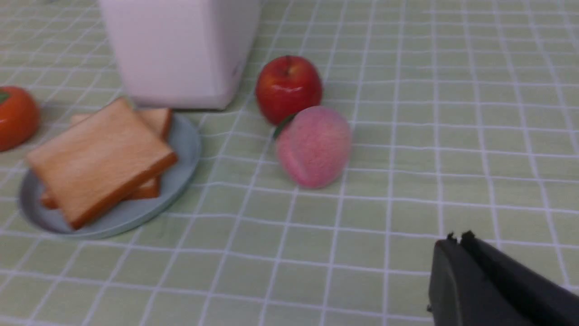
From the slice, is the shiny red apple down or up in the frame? up
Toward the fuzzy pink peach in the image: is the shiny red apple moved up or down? down
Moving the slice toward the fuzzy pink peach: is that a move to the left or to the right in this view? right
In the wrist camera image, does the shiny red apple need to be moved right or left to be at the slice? left
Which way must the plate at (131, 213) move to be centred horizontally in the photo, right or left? right
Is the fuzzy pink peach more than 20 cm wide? No
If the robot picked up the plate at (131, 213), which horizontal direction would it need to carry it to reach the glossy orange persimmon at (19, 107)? left
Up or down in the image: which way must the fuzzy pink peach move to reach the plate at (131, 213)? down
